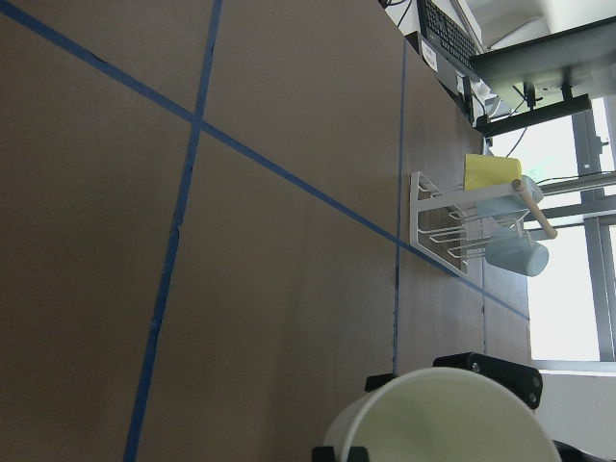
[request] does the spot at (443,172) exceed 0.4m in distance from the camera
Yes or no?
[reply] yes
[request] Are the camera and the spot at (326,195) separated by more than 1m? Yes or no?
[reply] no
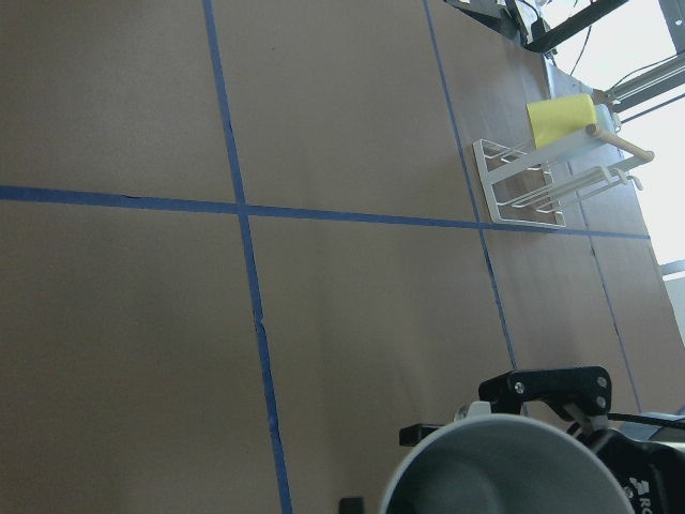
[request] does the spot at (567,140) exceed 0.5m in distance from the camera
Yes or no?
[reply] yes
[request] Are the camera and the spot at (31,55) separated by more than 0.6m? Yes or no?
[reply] no
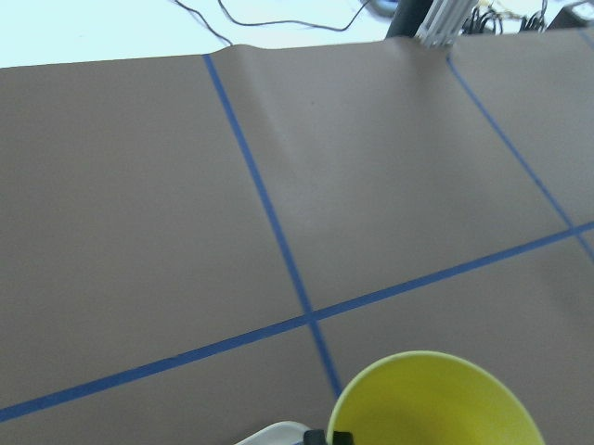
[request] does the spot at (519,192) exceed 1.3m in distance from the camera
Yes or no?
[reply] no
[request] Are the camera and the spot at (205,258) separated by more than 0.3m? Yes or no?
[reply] yes
